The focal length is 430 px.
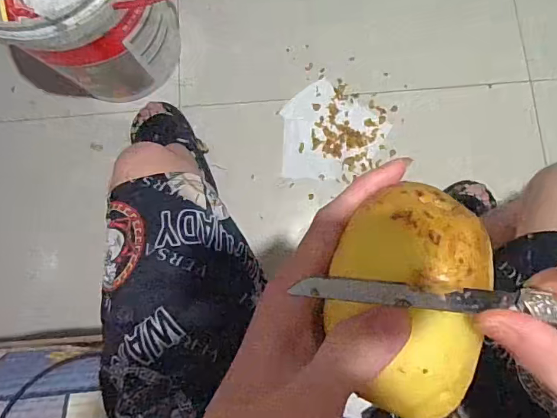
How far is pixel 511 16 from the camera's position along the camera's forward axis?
0.944 metres

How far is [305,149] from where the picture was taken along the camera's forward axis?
96.3cm

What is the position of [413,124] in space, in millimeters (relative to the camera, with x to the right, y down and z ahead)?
(306, -195, 959)

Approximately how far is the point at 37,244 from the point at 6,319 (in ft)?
0.690

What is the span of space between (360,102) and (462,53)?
0.882ft

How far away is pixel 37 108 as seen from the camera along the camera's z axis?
103.7cm

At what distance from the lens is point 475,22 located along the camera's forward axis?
3.125 ft

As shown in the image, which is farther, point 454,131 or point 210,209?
point 454,131

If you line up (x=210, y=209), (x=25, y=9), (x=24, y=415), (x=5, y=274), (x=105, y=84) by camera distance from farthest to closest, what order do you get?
1. (x=5, y=274)
2. (x=105, y=84)
3. (x=25, y=9)
4. (x=24, y=415)
5. (x=210, y=209)

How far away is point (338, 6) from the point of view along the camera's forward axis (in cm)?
99.7

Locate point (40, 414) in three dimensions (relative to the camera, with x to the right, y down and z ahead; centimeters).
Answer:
(-26.6, 22.6, 52.2)

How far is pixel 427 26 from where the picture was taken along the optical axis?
3.212ft

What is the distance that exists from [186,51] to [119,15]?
324 millimetres

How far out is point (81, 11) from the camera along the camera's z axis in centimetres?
63.6

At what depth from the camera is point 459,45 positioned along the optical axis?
3.185ft

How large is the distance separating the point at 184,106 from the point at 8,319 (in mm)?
808

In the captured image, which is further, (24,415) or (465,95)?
(465,95)

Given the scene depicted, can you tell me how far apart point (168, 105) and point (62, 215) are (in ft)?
2.082

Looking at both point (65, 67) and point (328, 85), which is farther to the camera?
point (328, 85)

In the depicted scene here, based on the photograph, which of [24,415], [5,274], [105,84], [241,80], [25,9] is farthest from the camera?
[5,274]

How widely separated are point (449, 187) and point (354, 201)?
0.788 meters

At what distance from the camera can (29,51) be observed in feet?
2.637

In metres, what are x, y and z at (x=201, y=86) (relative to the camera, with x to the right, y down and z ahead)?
(-0.178, -0.292, 0.999)
